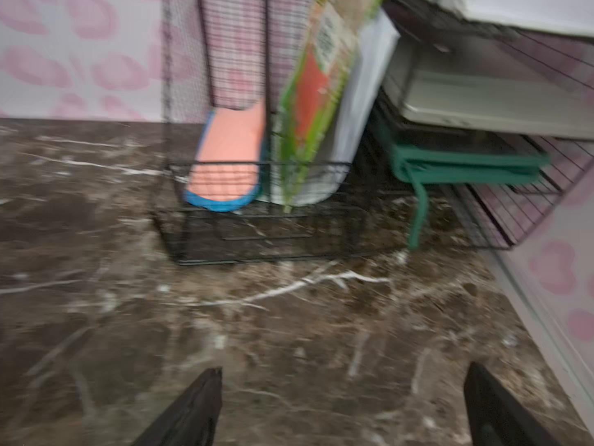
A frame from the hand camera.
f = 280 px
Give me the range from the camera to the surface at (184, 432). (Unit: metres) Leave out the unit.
0.080
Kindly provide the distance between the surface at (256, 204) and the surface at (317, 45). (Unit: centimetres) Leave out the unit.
18.8
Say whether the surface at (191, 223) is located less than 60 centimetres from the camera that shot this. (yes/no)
yes
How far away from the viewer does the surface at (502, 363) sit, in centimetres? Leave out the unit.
23.1
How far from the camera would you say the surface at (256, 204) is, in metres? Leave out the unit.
0.350
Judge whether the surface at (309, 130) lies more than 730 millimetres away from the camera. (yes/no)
no
